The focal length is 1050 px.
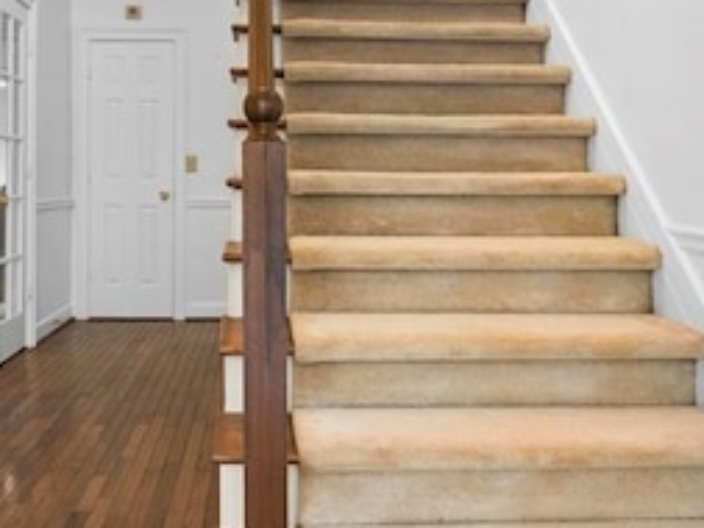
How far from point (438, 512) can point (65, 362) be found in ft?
11.4

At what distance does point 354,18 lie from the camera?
3.92 m

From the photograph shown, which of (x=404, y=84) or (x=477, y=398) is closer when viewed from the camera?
(x=477, y=398)

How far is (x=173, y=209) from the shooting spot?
274 inches

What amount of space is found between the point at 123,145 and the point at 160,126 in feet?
0.92

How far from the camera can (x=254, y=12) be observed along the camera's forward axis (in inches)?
105

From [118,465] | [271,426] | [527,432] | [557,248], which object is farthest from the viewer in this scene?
[118,465]

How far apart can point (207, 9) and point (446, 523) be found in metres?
5.31

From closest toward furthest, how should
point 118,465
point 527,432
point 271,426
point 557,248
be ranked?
1. point 271,426
2. point 527,432
3. point 557,248
4. point 118,465

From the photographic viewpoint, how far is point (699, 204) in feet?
8.72

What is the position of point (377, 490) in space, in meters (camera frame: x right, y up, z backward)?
(0.05, -0.47, -2.24)

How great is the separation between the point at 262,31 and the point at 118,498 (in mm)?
1446

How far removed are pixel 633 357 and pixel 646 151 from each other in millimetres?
708

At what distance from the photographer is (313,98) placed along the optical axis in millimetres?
3441

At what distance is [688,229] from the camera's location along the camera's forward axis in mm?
2699

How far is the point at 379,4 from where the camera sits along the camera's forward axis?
3.92 meters

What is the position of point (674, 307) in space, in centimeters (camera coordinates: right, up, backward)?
(82, -11, -277)

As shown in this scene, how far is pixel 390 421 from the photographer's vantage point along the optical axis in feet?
7.78

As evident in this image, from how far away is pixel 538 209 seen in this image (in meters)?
3.14

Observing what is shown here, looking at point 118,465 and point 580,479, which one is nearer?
point 580,479

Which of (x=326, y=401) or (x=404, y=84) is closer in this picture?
(x=326, y=401)

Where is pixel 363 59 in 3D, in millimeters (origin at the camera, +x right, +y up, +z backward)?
(36, 727, -3694)

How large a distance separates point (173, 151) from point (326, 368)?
470cm
